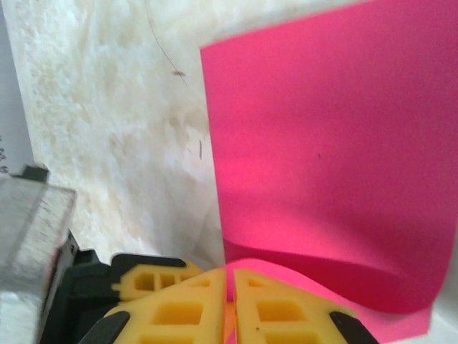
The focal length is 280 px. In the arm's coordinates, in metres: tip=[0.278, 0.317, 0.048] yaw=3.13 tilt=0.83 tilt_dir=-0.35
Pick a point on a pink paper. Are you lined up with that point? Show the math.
Pink paper: at (333, 105)
Spot straight below the gripper: (293, 246)
Error right in the picture ~ 0.015 m
Error up in the picture ~ 0.057 m
Picture right, in the arm's axes = (cos(yaw), sin(yaw)) = (cos(3.13), sin(3.13)) = (-1.000, 0.012)
Picture up, in the arm's axes = (-sin(yaw), cos(yaw)) = (-0.012, -1.000)
Move = error right * picture right + error up * picture up = 0.015 * (-1.000, 0.012) + 0.057 * (-0.012, -1.000) = (-0.016, -0.057) m
New position = tip + move = (0.278, 0.317) + (-0.016, -0.057) = (0.262, 0.260) m
Length of the move = sqrt((-0.016)**2 + (-0.057)**2) = 0.059 m
Lined up (within 0.02 m)? 0.059 >= 0.02, so no
